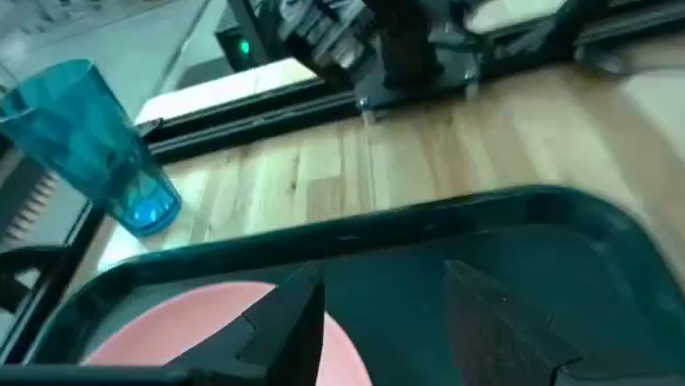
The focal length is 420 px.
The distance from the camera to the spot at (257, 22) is 66.8 in.
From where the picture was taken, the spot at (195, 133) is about 20.5 in away.
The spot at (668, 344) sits 8.9 in from the camera.
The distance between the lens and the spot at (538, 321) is 2.8 in.
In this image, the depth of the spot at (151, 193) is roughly 16.3 in.
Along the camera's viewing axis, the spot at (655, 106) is 14.5 in out.
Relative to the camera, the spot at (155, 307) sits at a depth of 12.9 in.
